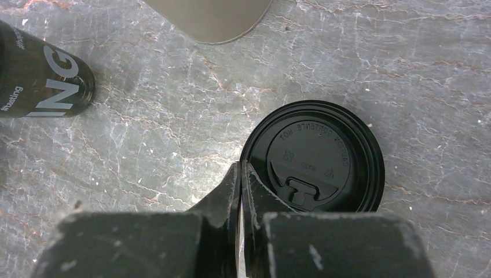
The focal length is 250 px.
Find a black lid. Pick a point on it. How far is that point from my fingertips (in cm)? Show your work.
Where the fingertips would meet: pixel (241, 168), depth ≈ 15.0 cm
Black lid: pixel (312, 153), depth ≈ 15.9 cm
Ahead = object depth − fingertip depth = 15.9 − 15.0 = 0.9 cm
Right of the fingertips ≈ 4.5 cm
Down from the fingertips ≈ -0.8 cm
Total distance = √(ahead² + right² + down²) = √(0.9² + 4.5² + (-0.8)²) = 4.7 cm
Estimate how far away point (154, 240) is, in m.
0.032
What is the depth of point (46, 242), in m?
0.285
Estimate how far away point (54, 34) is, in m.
0.290
